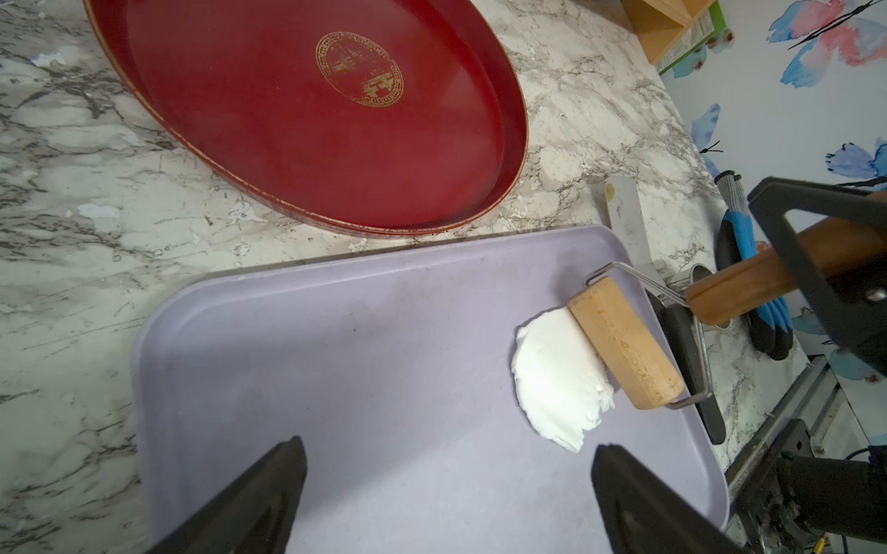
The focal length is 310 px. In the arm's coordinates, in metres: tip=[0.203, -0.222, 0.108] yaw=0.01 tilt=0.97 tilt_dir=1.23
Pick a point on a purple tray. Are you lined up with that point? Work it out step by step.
Purple tray: at (358, 352)
Where the gripper would land if lowered straight down: (371, 445)
Offset right in the image ≈ -0.012 m
Offset up in the image ≈ 0.047 m
Image right, in the arm's axes = (cos(yaw), sin(yaw)) = (cos(0.01), sin(0.01)) = (1.000, 0.010)
Image up, in the arm's axes = (-sin(yaw), cos(yaw)) = (-0.010, 1.000)
Move = offset right × image right + offset up × image up = -0.012 × (1.000, 0.010) + 0.047 × (-0.010, 1.000) = (-0.012, 0.047) m
Target = tip + move = (0.203, -0.222) + (-0.012, 0.047) = (0.191, -0.175) m
Distance to move = √((-0.012)² + 0.047²) = 0.049 m
Lined up (within 0.02 m)? 0.049 ≥ 0.02, so no
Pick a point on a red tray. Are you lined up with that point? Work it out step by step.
Red tray: at (352, 106)
Where the gripper would land if lowered straight down: (371, 445)
Offset right in the image ≈ -0.038 m
Offset up in the image ≈ 0.220 m
Image right, in the arm's axes = (cos(yaw), sin(yaw)) = (cos(0.01), sin(0.01)) = (1.000, 0.010)
Image up, in the arm's axes = (-sin(yaw), cos(yaw)) = (-0.010, 1.000)
Move = offset right × image right + offset up × image up = -0.038 × (1.000, 0.010) + 0.220 × (-0.010, 1.000) = (-0.040, 0.220) m
Target = tip + move = (0.203, -0.222) + (-0.040, 0.220) = (0.163, -0.002) m
Distance to move = √((-0.040)² + 0.220²) = 0.224 m
Lined up (within 0.02 m)? 0.224 ≥ 0.02, so no
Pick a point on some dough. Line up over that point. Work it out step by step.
Dough: at (565, 391)
Where the gripper would land if lowered straight down: (371, 445)
Offset right in the image ≈ 0.148 m
Offset up in the image ≈ 0.033 m
Image right, in the arm's axes = (cos(yaw), sin(yaw)) = (cos(0.01), sin(0.01)) = (1.000, 0.010)
Image up, in the arm's axes = (-sin(yaw), cos(yaw)) = (-0.010, 1.000)
Move = offset right × image right + offset up × image up = 0.148 × (1.000, 0.010) + 0.033 × (-0.010, 1.000) = (0.148, 0.034) m
Target = tip + move = (0.203, -0.222) + (0.148, 0.034) = (0.351, -0.188) m
Distance to move = √(0.148² + 0.034²) = 0.152 m
Lined up before the move (within 0.02 m)? 0.152 ≥ 0.02, so no
